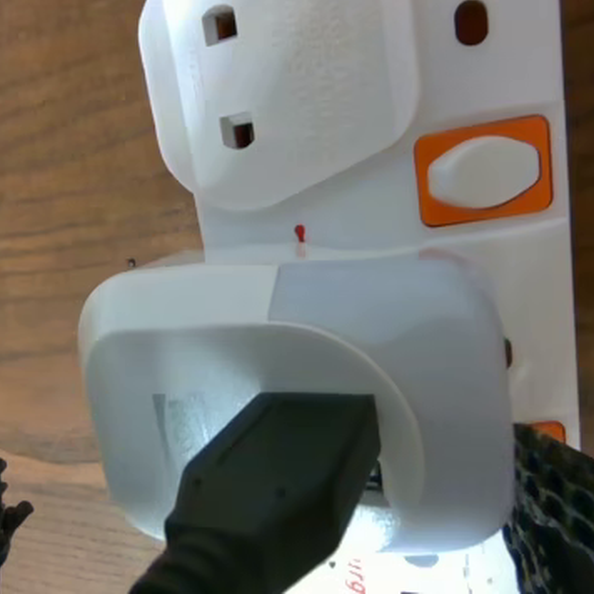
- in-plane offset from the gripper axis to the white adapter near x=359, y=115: 0.022 m to the right, 0.060 m up
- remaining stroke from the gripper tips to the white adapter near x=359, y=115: 0.022 m
